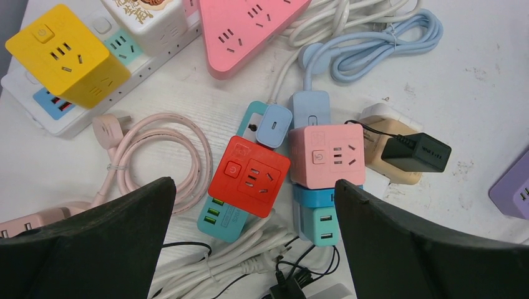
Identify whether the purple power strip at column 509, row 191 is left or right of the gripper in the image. From the hand's current position, the purple power strip at column 509, row 191 is to the right.
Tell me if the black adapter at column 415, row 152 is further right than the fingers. Yes
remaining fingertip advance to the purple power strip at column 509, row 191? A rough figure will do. Moving straight along its axis, the tool tip reaches the level of the purple power strip at column 509, row 191 after 4 inches.
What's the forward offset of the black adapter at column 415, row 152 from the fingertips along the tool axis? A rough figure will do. The forward offset of the black adapter at column 415, row 152 from the gripper's fingertips along the approach axis is 3 inches.
